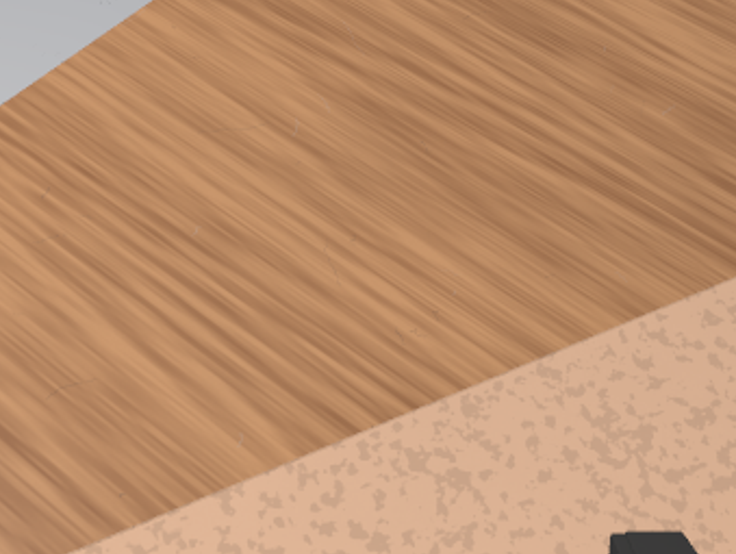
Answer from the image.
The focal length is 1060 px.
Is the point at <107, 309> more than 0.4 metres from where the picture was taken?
no

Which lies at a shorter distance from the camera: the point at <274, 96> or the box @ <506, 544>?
box @ <506, 544>

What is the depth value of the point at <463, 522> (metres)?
0.207

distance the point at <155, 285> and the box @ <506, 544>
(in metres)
0.122

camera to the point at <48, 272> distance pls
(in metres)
0.280

